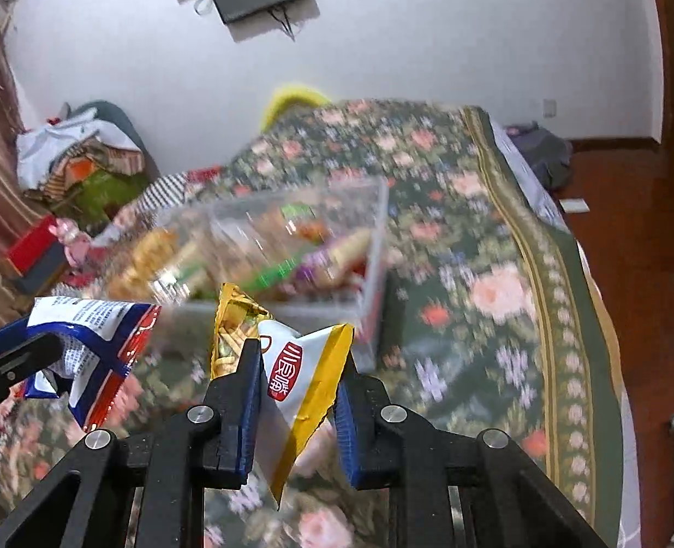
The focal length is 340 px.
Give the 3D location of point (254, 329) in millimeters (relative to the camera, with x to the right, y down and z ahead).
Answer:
(-31, 21, 123)

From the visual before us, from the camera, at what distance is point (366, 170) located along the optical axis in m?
0.556

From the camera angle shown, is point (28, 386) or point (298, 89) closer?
point (28, 386)

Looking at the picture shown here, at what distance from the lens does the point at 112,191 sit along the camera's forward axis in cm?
138.3

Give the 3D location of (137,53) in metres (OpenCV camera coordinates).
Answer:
(-0.961, -1.118, 1.207)

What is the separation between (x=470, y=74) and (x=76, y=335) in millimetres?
1641

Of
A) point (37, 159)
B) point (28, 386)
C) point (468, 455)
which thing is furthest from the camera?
point (37, 159)

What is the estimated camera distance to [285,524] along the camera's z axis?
16.4 centimetres

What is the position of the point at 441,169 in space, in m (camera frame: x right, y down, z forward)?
(0.170, -0.163, 0.504)

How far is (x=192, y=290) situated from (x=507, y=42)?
162.6cm

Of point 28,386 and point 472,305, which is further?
point 472,305

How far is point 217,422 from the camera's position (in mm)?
70

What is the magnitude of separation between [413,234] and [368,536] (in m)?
0.318

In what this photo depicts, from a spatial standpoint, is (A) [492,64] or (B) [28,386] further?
(A) [492,64]

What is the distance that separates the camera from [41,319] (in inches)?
5.84

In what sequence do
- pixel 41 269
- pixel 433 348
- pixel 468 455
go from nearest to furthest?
pixel 468 455 < pixel 433 348 < pixel 41 269

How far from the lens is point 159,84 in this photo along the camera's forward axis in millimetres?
1338

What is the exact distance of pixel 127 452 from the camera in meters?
0.059

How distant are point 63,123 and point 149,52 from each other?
638mm

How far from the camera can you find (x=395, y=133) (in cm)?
60.4

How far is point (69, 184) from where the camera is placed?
1.208 metres

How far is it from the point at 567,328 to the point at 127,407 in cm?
37.5

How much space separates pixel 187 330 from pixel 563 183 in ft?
5.035
